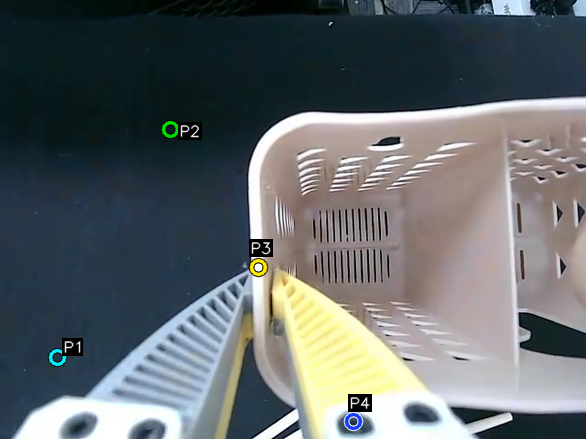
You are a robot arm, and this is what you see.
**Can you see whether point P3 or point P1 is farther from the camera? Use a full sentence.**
Looking at point P3 and point P1, the one further back is point P1.

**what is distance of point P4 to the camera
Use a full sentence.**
Relative to the camera, point P4 sits at a depth of 2.9 inches.

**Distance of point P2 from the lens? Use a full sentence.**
From where the picture was taken, point P2 is about 10.1 inches away.

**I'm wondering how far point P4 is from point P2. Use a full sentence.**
The distance from point P2 to point P4 is 8.7 inches.

